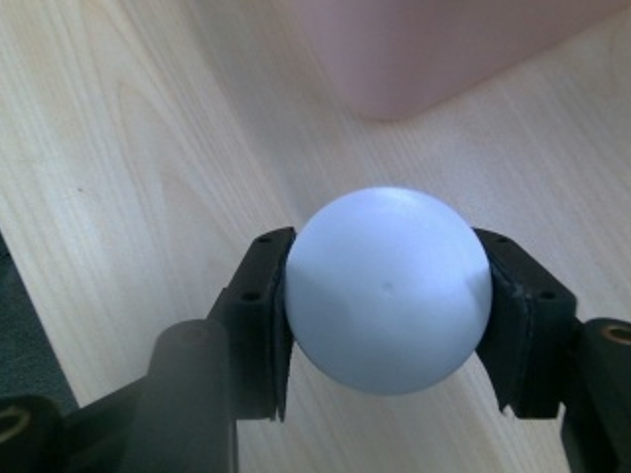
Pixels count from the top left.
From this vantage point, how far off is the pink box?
About 16.3 cm from the camera.
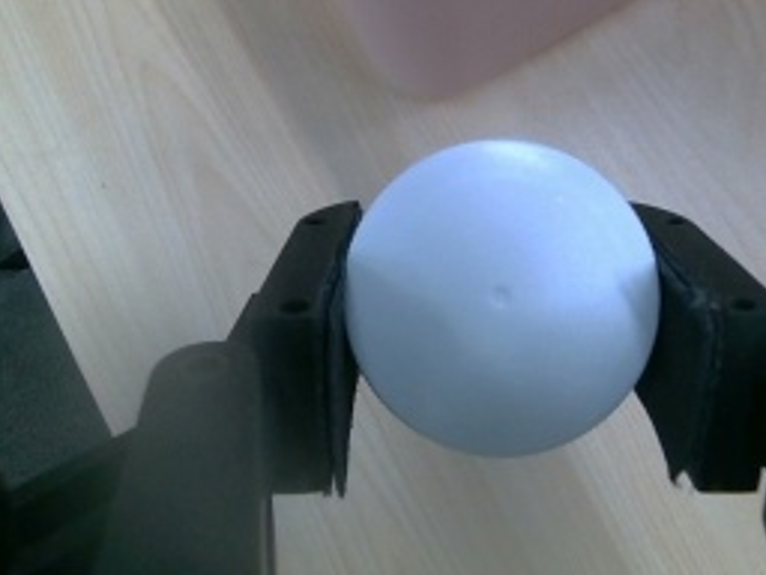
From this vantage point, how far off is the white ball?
About 8.2 cm from the camera.
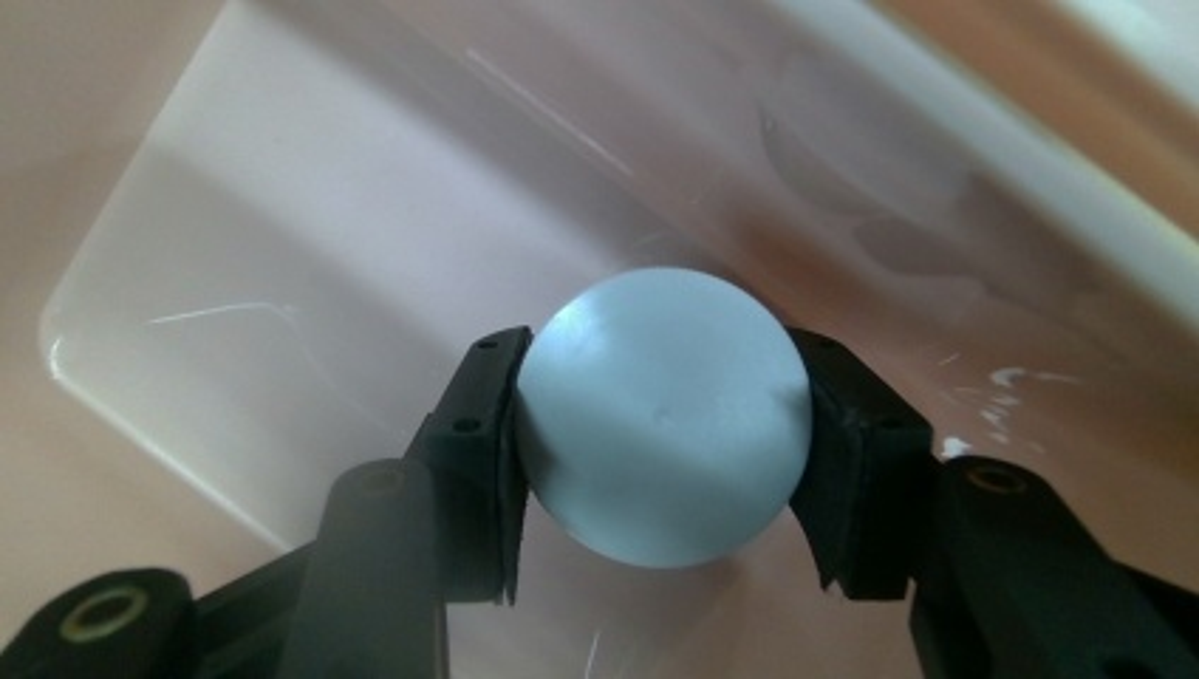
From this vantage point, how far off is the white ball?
About 8.4 cm from the camera.
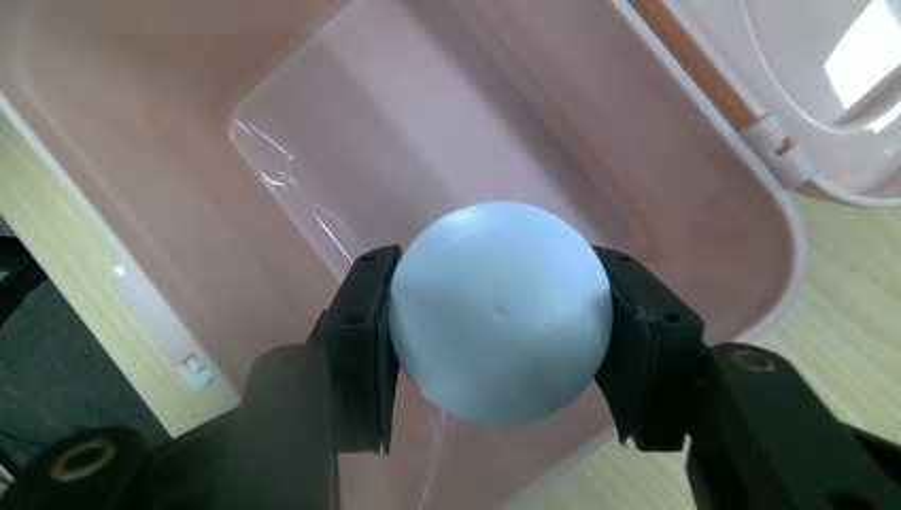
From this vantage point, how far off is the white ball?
About 8.3 cm from the camera.
